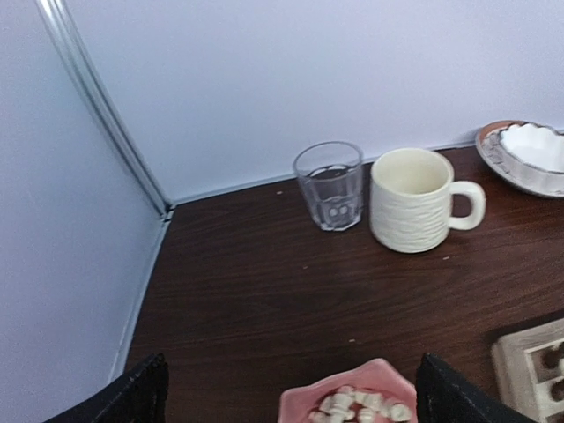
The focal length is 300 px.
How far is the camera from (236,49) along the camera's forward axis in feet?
1.24

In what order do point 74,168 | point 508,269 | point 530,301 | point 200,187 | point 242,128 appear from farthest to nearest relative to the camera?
point 200,187 → point 242,128 → point 74,168 → point 508,269 → point 530,301

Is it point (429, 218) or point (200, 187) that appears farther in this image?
point (200, 187)

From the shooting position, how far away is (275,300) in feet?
1.08

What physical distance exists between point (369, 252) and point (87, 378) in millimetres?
393

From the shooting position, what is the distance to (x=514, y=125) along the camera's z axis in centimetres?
36.4

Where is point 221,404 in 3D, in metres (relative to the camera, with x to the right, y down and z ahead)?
(-0.068, 0.183, 0.251)

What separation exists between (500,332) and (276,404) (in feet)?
0.75

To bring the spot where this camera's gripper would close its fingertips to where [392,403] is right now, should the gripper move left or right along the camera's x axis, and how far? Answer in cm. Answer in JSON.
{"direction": "right", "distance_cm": 8.1}

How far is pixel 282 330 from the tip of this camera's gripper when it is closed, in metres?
0.22

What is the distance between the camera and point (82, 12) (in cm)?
30.7

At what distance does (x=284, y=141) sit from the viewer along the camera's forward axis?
0.48 meters

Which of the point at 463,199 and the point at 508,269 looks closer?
the point at 508,269

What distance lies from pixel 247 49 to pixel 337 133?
0.20 metres

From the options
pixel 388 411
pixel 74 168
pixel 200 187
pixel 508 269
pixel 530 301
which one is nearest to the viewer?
pixel 388 411

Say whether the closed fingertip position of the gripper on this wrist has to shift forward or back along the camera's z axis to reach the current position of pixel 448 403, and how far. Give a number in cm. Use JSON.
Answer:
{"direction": "back", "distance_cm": 2.5}

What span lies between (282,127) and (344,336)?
332mm

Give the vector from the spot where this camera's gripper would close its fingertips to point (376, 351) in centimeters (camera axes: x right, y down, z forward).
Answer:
(8.1, 7.2, 16.3)

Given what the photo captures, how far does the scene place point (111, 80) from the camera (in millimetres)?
393

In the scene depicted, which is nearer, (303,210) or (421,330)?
(421,330)

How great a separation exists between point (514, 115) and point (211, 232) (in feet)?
1.92

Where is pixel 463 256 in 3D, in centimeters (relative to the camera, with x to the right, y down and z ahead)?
(19.9, 4.2, 30.1)

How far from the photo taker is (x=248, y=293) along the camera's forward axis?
13.62 inches

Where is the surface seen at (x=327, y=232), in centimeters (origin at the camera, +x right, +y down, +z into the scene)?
(4.8, 1.6, 38.6)

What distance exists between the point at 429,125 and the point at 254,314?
16.12 inches

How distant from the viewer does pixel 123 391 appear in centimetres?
6.4

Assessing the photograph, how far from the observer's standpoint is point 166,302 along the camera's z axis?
36.4cm
